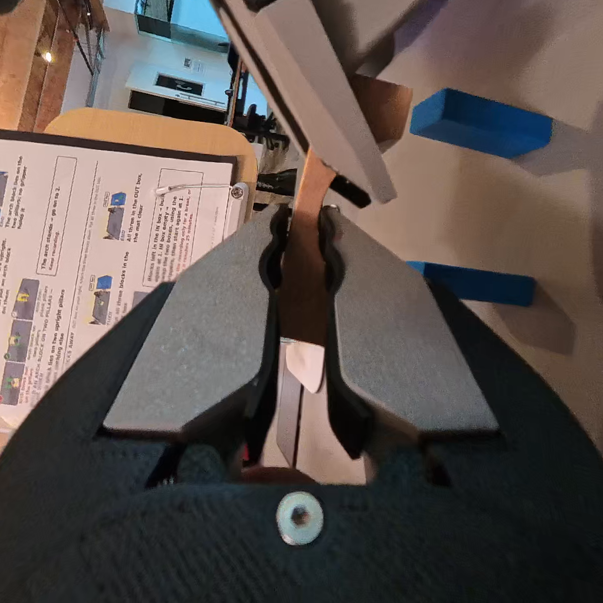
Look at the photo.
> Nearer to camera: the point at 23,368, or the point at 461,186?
The point at 461,186, I think.
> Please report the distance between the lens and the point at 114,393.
7.3 cm.
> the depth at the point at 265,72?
Maybe 14.3 cm.
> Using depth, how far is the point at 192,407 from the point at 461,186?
Estimated: 23.2 cm.
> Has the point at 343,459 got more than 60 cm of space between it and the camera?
No
